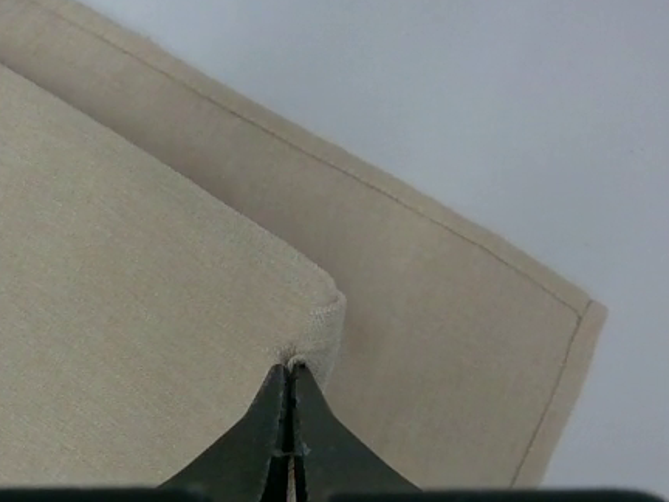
Identify the one closer to the camera: the napkin at (36,234) or point (325,426).
point (325,426)
How far apart, point to point, are point (149,228) and the napkin at (36,234), in millimeters?
41 millimeters
From where the camera stands, is point (432,194) or point (149,228) closer?
point (149,228)
Distance between point (75,344) and point (315,397) please
Use millimeters.
121 millimeters
Let me know the depth of point (315,397). Use millimeters.
126 millimeters
